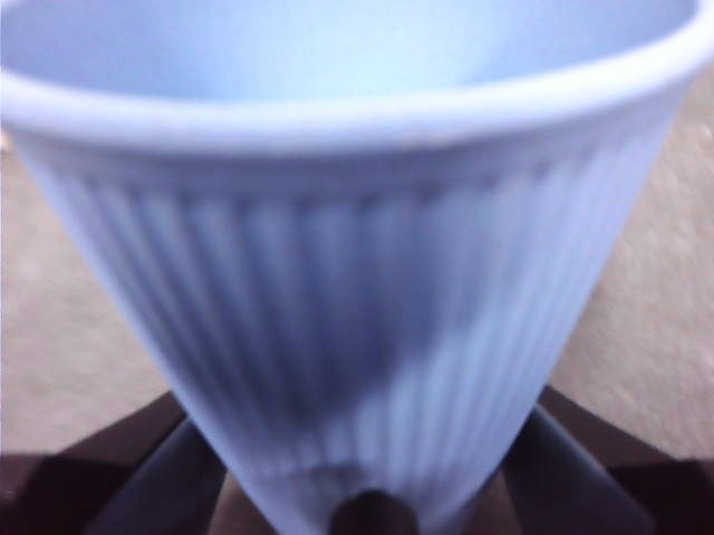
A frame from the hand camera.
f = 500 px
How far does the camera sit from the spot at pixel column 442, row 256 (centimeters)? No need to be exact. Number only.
5
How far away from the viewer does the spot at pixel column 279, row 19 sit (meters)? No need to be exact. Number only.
0.10
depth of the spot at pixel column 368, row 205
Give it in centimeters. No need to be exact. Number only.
4
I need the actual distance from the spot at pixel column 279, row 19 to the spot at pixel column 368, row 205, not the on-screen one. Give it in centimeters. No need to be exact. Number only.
8
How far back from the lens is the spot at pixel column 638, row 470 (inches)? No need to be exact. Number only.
3
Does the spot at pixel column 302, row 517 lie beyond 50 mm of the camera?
yes
